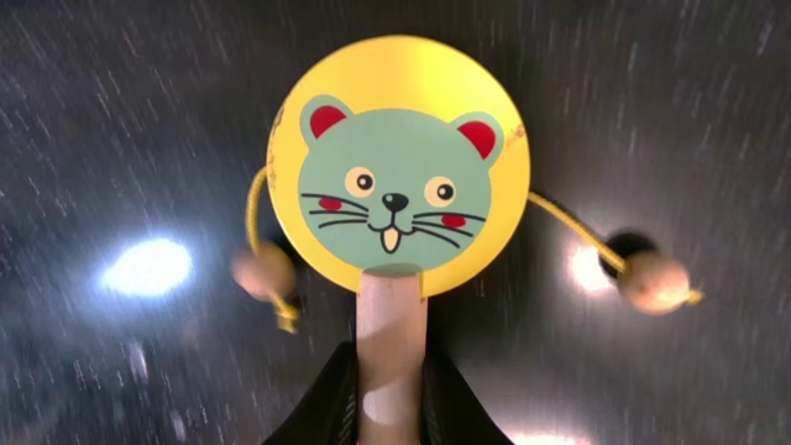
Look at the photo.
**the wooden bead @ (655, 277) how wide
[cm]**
1.3 cm

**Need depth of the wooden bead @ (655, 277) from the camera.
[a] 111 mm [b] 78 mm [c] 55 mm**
[b]

